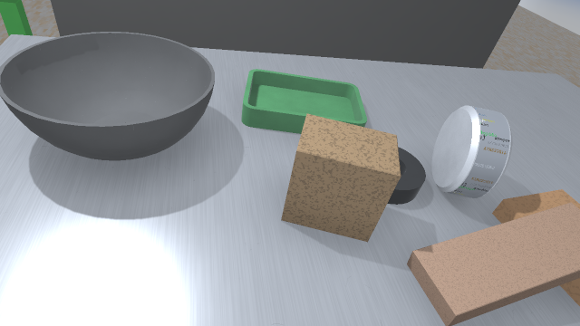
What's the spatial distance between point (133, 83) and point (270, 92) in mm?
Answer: 156 millimeters
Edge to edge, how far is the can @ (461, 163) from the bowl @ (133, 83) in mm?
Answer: 226 millimeters
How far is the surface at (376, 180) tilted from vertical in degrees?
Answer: 0°
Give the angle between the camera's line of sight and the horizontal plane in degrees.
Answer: 40°
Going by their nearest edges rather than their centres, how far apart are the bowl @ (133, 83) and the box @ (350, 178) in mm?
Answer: 85 millimeters
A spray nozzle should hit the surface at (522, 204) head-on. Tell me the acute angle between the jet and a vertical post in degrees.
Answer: 0°
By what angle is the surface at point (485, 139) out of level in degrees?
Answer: 39°
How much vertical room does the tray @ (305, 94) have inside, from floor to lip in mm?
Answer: 19 millimeters
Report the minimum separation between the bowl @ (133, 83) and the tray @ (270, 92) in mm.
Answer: 44 millimeters
